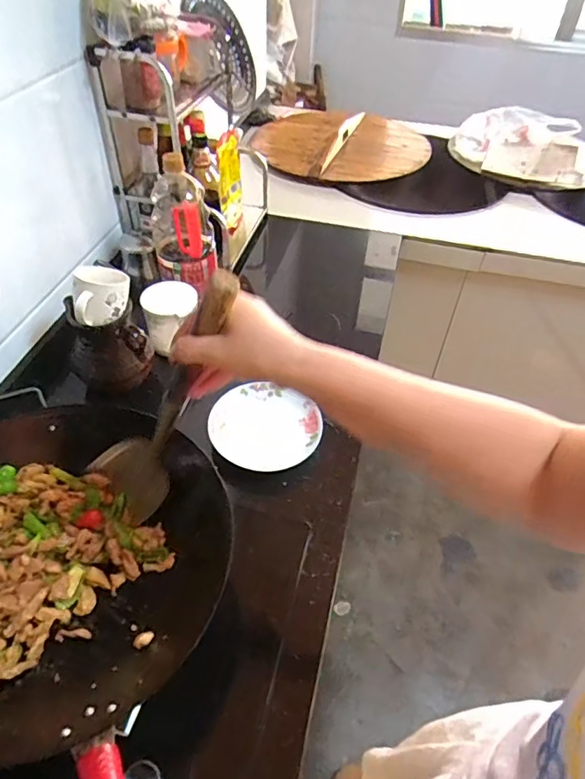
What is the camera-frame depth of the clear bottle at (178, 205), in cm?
94.9
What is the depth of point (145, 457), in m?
0.490
